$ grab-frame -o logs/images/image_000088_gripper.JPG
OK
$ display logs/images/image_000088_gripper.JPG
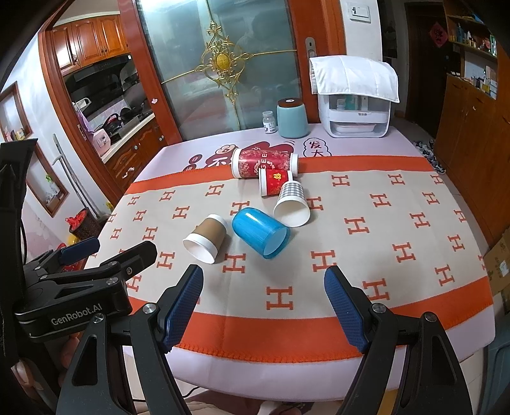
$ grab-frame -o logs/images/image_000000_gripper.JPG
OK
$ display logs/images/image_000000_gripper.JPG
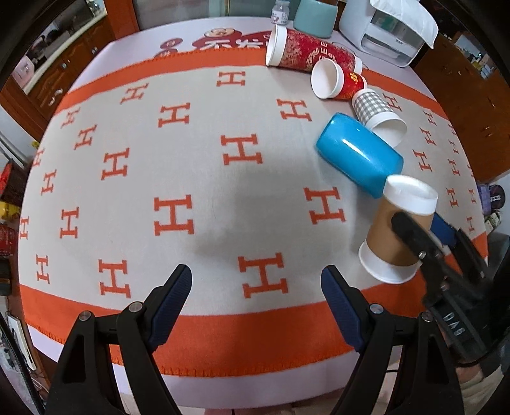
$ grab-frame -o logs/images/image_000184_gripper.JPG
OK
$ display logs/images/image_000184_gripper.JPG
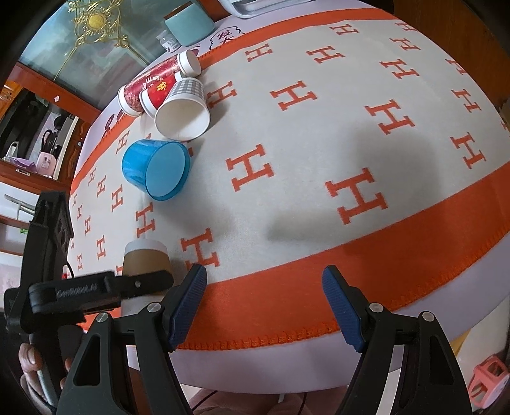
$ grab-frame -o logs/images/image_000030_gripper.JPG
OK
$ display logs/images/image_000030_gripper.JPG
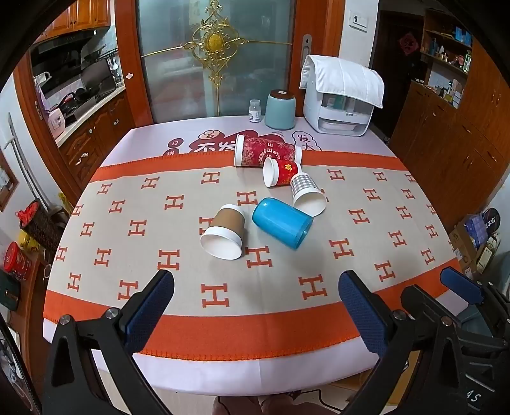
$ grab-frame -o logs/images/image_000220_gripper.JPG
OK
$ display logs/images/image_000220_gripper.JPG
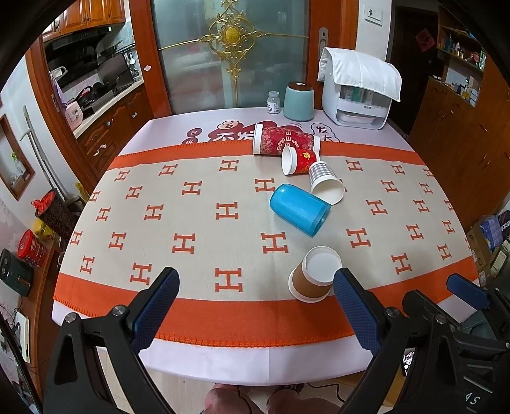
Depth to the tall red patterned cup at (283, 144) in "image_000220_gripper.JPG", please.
About 473 mm
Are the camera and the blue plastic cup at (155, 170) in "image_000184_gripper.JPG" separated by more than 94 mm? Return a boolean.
True
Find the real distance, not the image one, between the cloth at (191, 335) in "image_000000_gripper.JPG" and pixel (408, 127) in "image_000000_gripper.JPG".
About 529 mm
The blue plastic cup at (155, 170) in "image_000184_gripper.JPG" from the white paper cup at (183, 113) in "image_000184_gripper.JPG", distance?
About 93 mm
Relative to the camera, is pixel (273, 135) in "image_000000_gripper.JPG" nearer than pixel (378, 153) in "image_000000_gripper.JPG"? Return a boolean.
False
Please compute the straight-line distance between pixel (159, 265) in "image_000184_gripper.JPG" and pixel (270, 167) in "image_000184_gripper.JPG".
About 158 mm
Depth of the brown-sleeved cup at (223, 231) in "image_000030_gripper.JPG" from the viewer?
About 326 mm
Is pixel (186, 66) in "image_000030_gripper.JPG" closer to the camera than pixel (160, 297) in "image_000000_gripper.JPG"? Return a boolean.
False
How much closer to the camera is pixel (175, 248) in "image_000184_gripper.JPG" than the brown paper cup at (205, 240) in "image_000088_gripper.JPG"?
138 mm
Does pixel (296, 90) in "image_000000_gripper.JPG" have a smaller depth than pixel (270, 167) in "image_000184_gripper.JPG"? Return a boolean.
False
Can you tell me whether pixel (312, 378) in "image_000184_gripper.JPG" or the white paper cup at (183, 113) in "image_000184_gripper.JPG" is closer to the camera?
Pixel (312, 378) in "image_000184_gripper.JPG"
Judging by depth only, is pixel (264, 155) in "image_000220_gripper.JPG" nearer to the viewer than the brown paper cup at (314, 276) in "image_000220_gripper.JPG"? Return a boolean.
False
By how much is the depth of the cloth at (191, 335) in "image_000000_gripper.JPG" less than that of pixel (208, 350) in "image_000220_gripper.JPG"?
75 mm
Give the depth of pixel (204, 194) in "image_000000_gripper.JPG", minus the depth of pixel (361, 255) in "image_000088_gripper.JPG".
-133 mm
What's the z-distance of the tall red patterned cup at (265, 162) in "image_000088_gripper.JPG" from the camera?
About 497 mm
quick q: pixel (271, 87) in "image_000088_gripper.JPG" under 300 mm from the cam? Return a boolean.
False
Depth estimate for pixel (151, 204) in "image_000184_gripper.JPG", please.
About 259 mm
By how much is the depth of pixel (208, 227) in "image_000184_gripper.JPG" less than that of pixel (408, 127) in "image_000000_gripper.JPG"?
77 mm
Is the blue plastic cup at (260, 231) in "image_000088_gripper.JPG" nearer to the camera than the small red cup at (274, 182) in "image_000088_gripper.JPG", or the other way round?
The blue plastic cup
